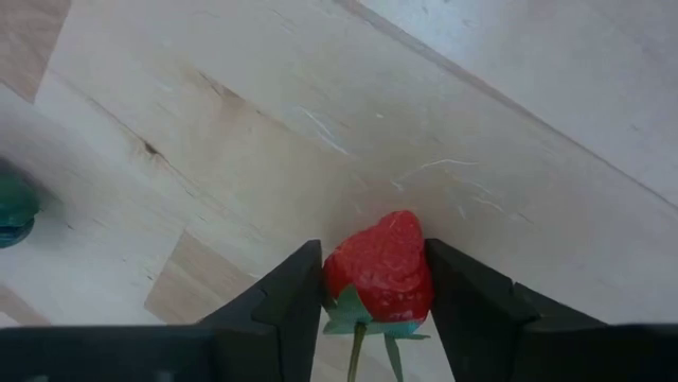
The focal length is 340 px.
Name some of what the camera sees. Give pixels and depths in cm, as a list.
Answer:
- red strawberry [379,265]: 9.0 cm

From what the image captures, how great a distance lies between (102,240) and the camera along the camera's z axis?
5.15 inches

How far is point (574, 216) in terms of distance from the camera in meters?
0.101

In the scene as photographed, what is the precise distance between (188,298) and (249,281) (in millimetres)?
26

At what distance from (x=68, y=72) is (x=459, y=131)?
13.6cm

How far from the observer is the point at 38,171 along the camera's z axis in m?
0.131

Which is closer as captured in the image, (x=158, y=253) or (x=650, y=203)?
(x=650, y=203)

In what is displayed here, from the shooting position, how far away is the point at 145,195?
12.4 centimetres

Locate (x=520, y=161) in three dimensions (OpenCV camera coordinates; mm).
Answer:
(53, -9, 101)

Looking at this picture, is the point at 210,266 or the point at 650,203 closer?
the point at 650,203

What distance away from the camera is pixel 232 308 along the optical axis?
0.209 ft

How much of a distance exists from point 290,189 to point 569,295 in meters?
0.093

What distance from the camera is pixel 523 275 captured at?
106mm

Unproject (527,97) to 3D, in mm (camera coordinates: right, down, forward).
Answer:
(53, -27, 98)

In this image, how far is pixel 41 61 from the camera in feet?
0.403

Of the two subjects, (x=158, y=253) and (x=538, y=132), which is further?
(x=158, y=253)

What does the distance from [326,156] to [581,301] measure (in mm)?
90

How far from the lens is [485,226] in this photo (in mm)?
106
